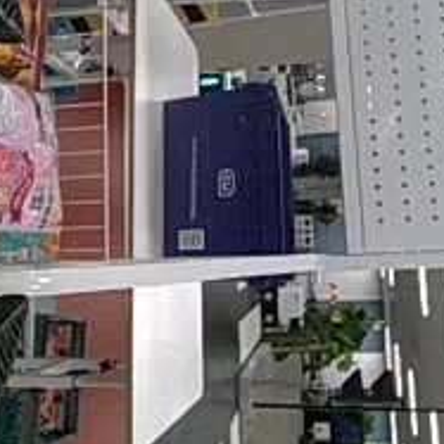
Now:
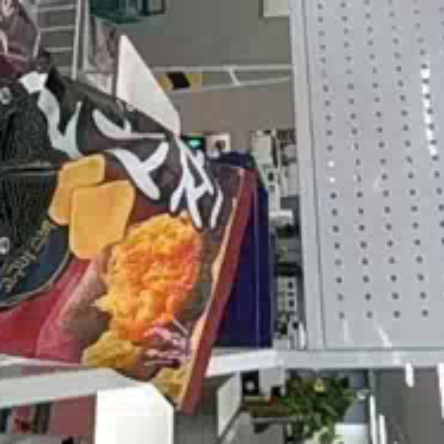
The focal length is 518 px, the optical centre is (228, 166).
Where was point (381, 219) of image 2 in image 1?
[419, 127]
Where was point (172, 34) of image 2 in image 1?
out of view
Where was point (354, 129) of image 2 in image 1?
[393, 38]
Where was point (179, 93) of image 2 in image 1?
[196, 27]
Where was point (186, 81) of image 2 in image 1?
[202, 15]
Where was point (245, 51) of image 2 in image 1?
out of view
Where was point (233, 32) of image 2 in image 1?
out of view
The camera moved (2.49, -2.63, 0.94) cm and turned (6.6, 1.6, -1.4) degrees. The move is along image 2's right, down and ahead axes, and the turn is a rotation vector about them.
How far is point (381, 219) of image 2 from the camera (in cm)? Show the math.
Same point in image 1: (419, 127)
Lens distortion: small
With the camera's turn undone = (419, 127) rotated by (-6.6, -1.6, 1.4) degrees = (403, 191)
Shift in y = 191 - 219 = -28 px
Pixels from centre = 191 - 166 = 25 px
Depth = (focal length · move down - pixels from centre · move ahead) / shift = (518 · (-2.63) - 25 · 0.94) / (-28) = (-1362.34 - 23.5) / (-28) = -1385.84 / (-28) = 49.5 cm
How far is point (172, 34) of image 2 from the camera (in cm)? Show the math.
Same point in image 1: out of view, so can't triangulate
Estimated depth ≈ 252.1 cm
